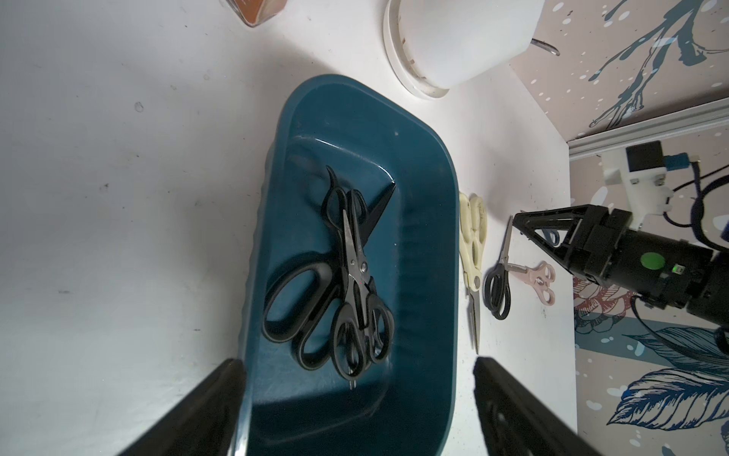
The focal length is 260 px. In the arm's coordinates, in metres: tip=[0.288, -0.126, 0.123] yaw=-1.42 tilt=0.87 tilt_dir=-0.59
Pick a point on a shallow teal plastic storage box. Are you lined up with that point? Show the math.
Shallow teal plastic storage box: at (345, 129)
Going straight down, the gripper lands at: (266, 319)
Gap right in the image ≈ 0.049 m
Gap up in the image ≈ 0.135 m
Image right, in the arm's axes = (cos(yaw), sin(yaw)) = (cos(-1.42), sin(-1.42)) = (0.150, -0.989)
Image up, in the arm's axes = (-sin(yaw), cos(yaw)) = (0.989, 0.150)
Move = gap right × image right + gap up × image up = 0.049 × (0.150, -0.989) + 0.135 × (0.989, 0.150) = (0.141, -0.028) m
Goal = tip + move = (0.288, -0.126) + (0.141, -0.028) = (0.429, -0.154) m
Distance to move = √(0.141² + (-0.028)²) = 0.144 m
Lined up (within 0.02 m)? 0.144 ≥ 0.02, so no
